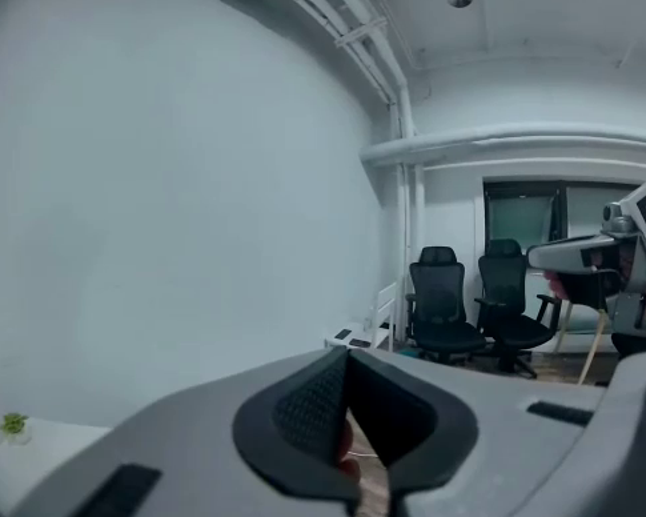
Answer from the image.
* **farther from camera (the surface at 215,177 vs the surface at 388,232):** The surface at 388,232
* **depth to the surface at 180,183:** 73.2 centimetres
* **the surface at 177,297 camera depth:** 74.9 centimetres
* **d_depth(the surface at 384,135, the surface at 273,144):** 95.2 centimetres
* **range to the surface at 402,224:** 196.8 centimetres
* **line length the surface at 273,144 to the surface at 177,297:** 94.6 centimetres
